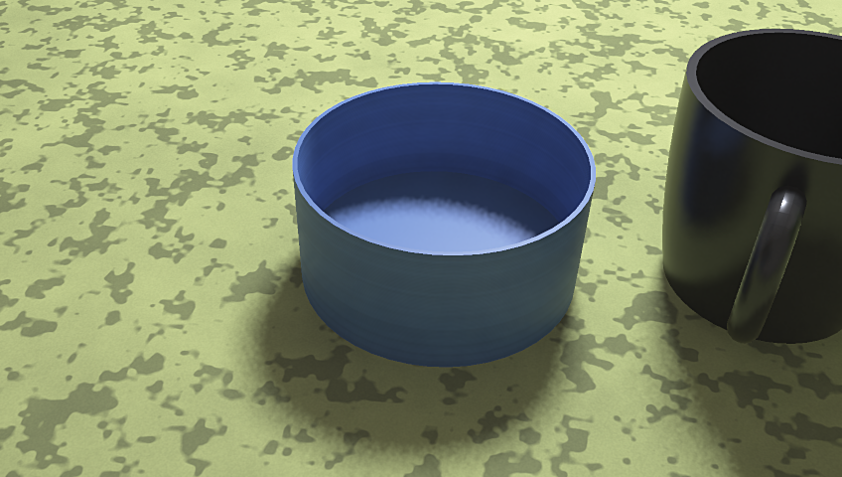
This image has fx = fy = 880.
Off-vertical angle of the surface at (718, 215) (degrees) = 4
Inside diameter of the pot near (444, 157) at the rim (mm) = 98
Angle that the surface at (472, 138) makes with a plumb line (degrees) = 0
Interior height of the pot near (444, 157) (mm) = 40
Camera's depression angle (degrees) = 39
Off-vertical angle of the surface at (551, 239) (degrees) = 1
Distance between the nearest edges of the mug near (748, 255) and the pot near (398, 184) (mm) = 26
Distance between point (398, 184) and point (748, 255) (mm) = 137
